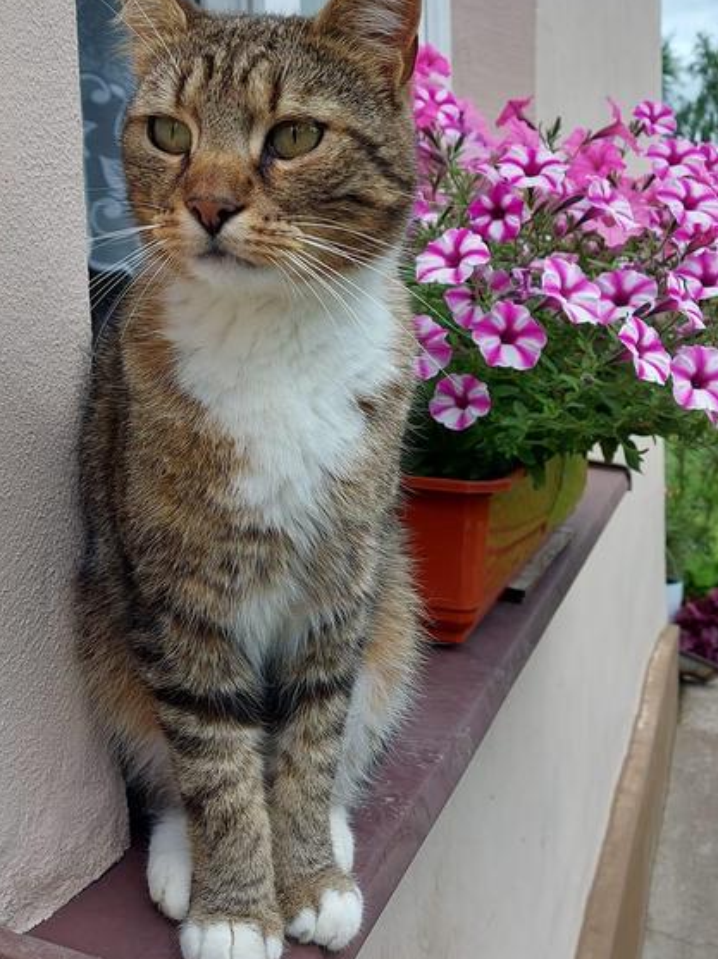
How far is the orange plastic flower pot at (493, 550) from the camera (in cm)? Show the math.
Endpoints: (456, 479), (456, 644)
Actual size ≈ 22.2 cm
Size in pixels = 644 - 479 = 165 px
Focal length ≈ 1040 px
Distance from the camera = focal length × actual size / size in pixels = 1040 × 22.2 / 165 = 139.9 cm
